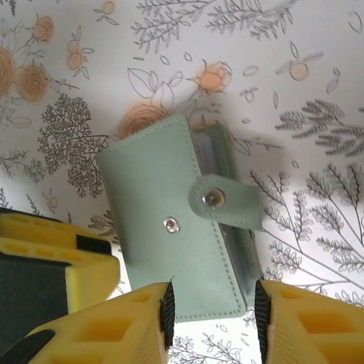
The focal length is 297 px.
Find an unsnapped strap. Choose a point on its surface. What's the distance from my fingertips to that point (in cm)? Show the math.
Where the fingertips would meet: at (215, 294), depth ≈ 9.3 cm
Unsnapped strap: at (228, 200), depth ≈ 14.0 cm
Forward = object depth − fingertip depth = 14.0 − 9.3 = 4.7 cm
Right of the fingertips ≈ 0.7 cm
Down from the fingertips ≈ -2.7 cm
Total distance = √(forward² + right² + down²) = √(4.7² + 0.7² + (-2.7)²) = 5.5 cm
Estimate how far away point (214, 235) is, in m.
0.143
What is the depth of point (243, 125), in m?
0.166
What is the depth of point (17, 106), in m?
0.225
